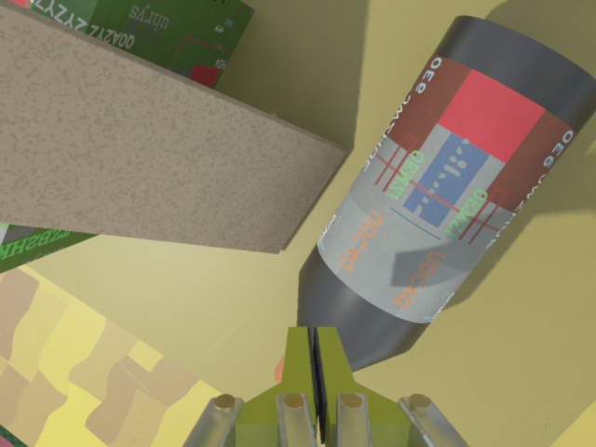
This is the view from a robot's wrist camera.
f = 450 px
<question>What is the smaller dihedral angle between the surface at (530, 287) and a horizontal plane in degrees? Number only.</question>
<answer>0</answer>
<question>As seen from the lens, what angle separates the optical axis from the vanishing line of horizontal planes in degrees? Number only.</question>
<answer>70</answer>
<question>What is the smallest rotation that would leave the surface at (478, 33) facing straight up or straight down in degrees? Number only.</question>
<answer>43</answer>
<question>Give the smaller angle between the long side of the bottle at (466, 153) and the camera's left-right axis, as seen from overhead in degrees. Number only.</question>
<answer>60</answer>
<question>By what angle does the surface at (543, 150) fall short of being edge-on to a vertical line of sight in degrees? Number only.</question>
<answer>51</answer>
